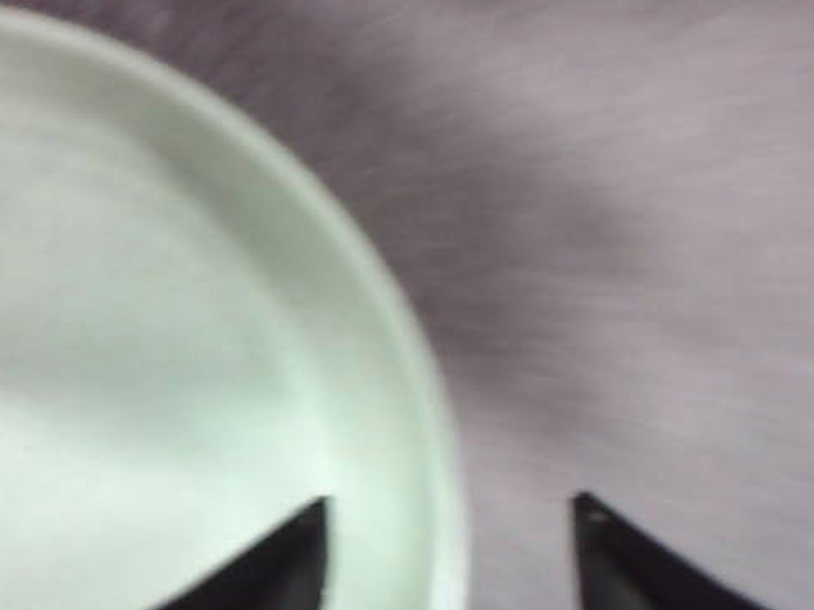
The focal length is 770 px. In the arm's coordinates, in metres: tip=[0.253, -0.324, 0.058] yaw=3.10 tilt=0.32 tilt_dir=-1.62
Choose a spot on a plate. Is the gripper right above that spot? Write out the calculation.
Plate: pixel (162, 347)
Going straight down, the gripper lands at: (452, 490)
Error right in the image: about -0.063 m
Error up in the image: about 0.029 m
Image right, in the arm's axes = (cos(yaw), sin(yaw)) = (cos(3.10), sin(3.10)) = (-0.999, 0.042)
Image up, in the arm's axes = (-sin(yaw), cos(yaw)) = (-0.042, -0.999)
Move = error right * image right + error up * image up = -0.063 * (-0.999, 0.042) + 0.029 * (-0.042, -0.999) = (0.062, -0.032) m
New position = tip + move = (0.253, -0.324) + (0.062, -0.032) = (0.315, -0.356) m
Length of the move = sqrt(0.062^2 + (-0.032)^2) = 0.070 m
Lined up (within 0.02 m)? 0.070 >= 0.02, so no
